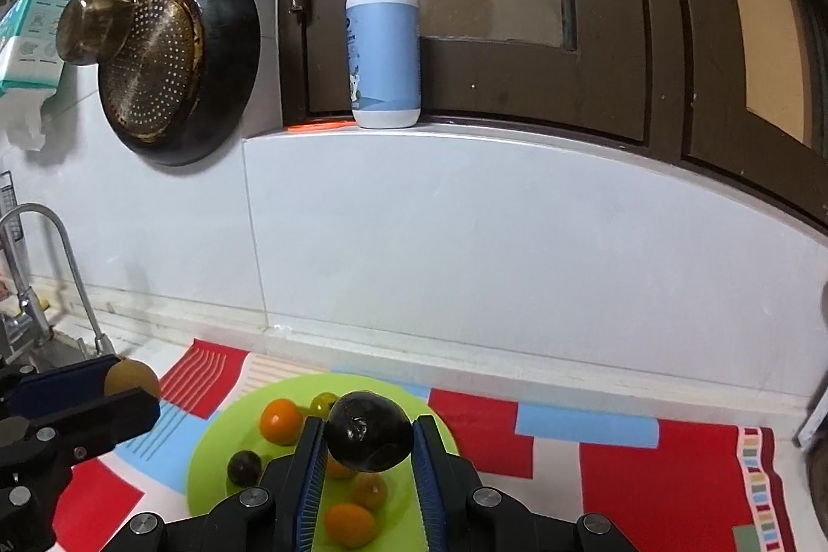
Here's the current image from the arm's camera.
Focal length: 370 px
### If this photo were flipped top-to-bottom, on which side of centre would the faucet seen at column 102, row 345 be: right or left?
left

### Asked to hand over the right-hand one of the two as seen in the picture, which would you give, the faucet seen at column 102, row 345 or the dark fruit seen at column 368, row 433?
the dark fruit

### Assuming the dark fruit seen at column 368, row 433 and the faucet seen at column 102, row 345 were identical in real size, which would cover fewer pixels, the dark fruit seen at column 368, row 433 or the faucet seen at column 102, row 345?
the faucet

